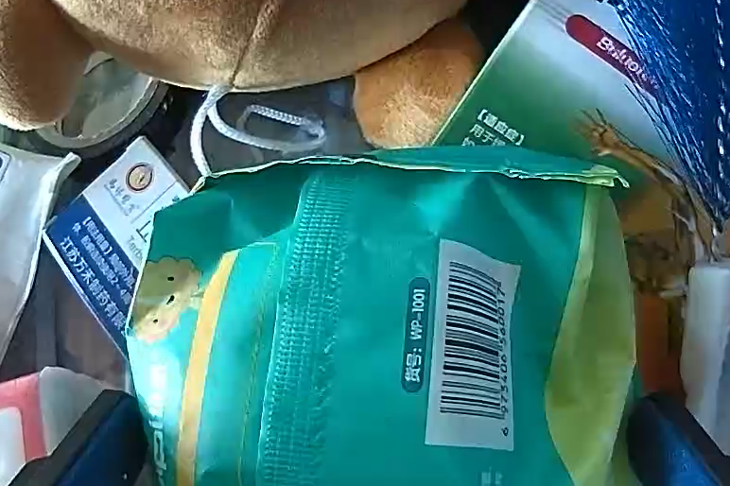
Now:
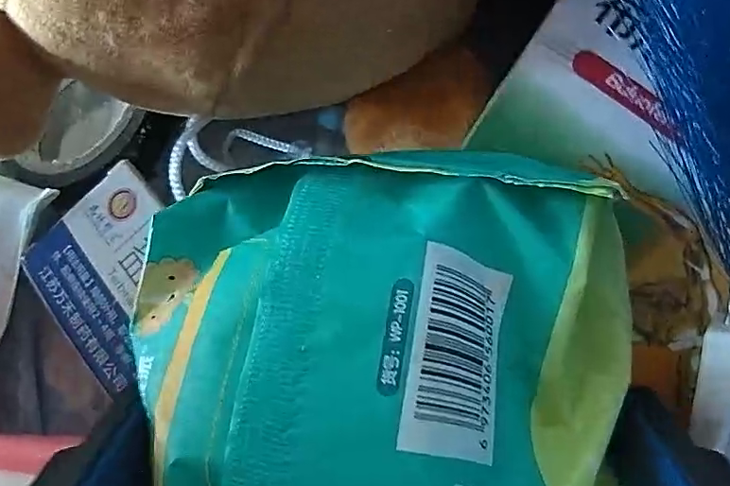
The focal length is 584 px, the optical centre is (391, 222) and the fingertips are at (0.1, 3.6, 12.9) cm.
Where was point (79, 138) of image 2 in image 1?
[100, 118]
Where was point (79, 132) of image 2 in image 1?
[100, 114]
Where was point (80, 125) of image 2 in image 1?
[101, 108]
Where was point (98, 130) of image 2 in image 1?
[118, 110]
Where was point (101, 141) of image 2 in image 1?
[123, 118]
